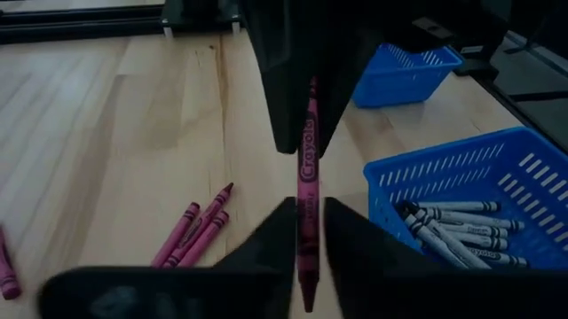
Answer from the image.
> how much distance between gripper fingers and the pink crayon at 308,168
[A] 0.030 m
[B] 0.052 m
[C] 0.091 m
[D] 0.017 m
[D]
